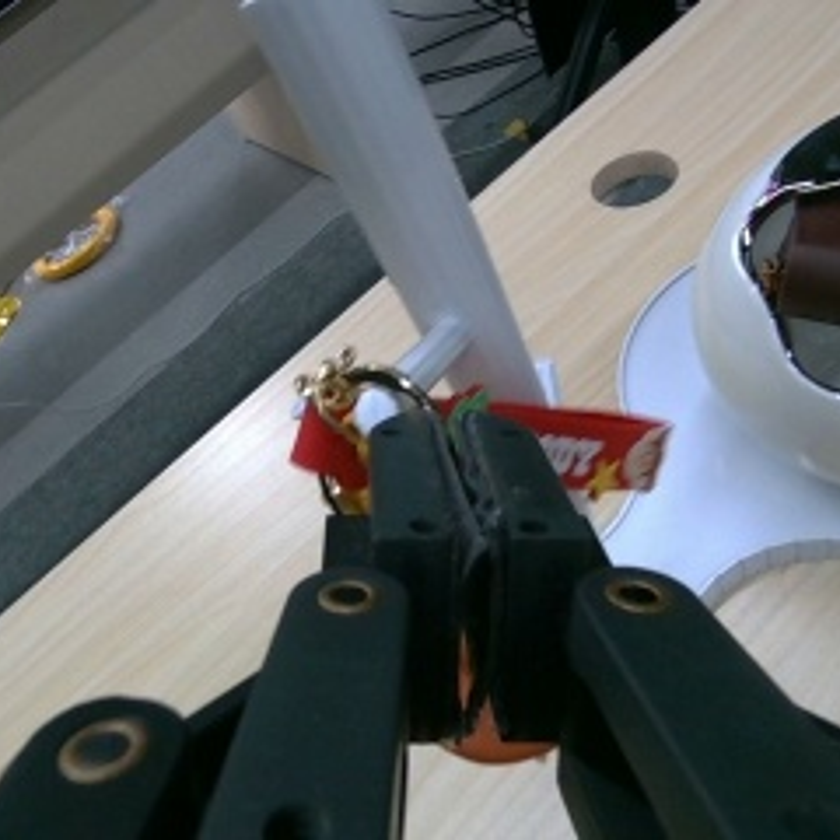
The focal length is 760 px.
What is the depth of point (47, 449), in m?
1.72
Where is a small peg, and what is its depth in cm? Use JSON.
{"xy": [439, 344], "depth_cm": 14.5}
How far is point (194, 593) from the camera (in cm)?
37.1
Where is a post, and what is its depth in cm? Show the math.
Position in the image: (379, 159)
Opposite edges: (355, 219), (457, 173)
Span in the image = √((457 − 355)² + (219 − 173)²) = 112 px
Actual span ≈ 1.9 cm
Distance = focal length × actual span / span in the image = 760 × 1.9 / 112 = 12.9 cm
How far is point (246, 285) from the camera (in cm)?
179.9
